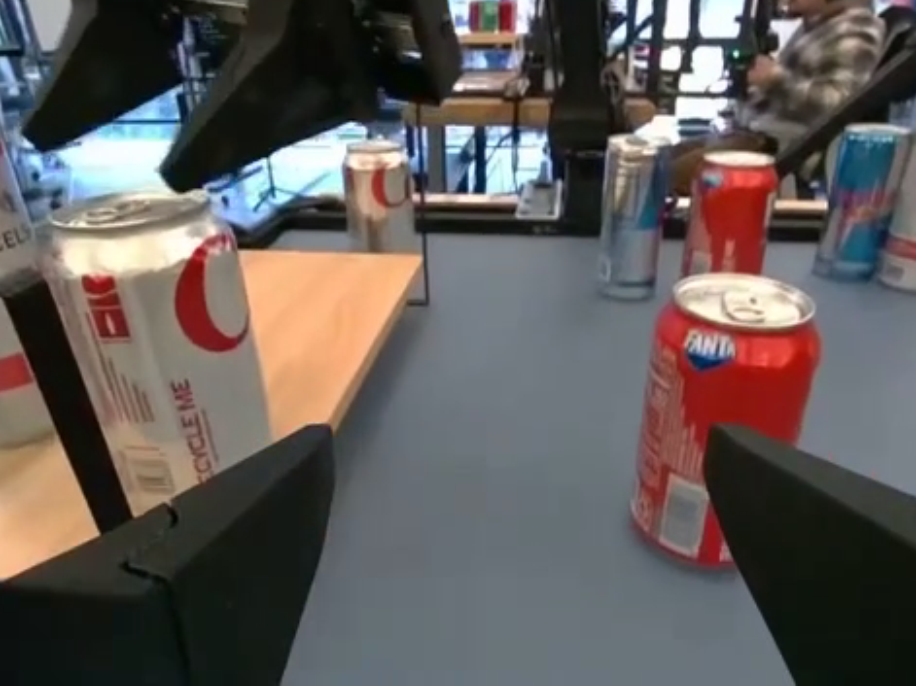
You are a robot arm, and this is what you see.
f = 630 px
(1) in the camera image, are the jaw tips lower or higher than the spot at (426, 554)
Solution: In the camera image, the jaw tips appear higher than the spot at (426, 554).
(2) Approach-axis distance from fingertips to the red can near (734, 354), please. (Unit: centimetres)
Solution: Still 12.0 cm.
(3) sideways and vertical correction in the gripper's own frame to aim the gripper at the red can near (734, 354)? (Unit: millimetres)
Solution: The gripper should go 90 mm to the right and 28 mm down.
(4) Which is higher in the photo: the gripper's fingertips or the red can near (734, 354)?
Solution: The red can near (734, 354) is higher in the photo.
